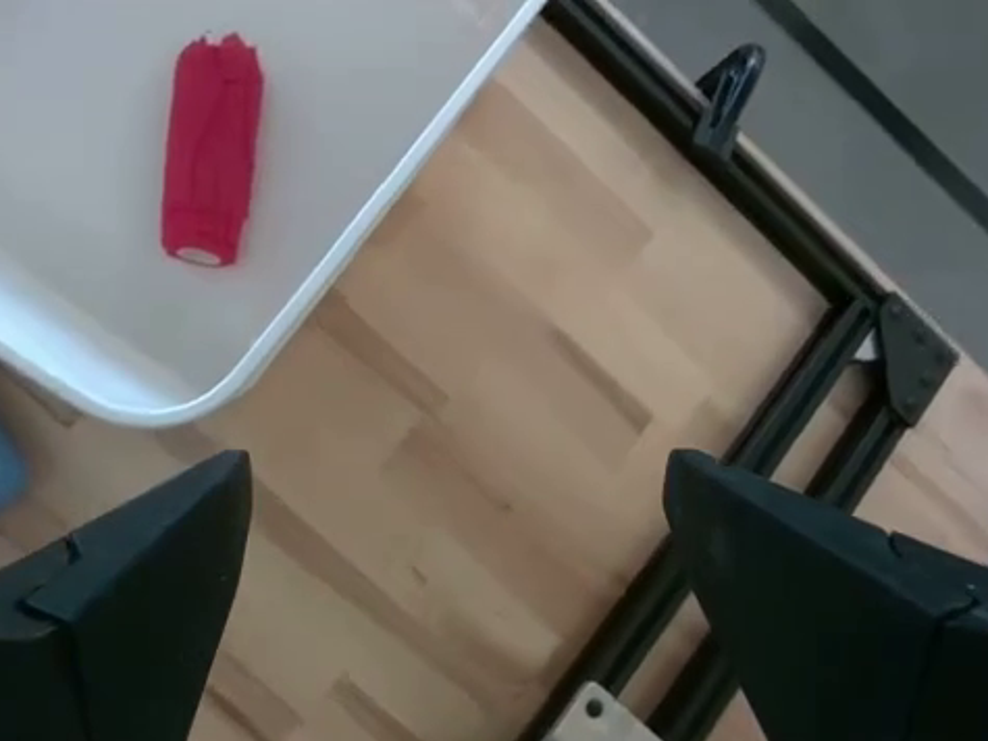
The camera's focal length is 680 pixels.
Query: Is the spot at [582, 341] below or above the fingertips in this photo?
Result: above
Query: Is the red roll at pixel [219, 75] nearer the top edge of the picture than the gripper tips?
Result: yes
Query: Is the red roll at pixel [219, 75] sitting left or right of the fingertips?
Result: left
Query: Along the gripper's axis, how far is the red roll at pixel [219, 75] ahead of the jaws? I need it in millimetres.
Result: 267
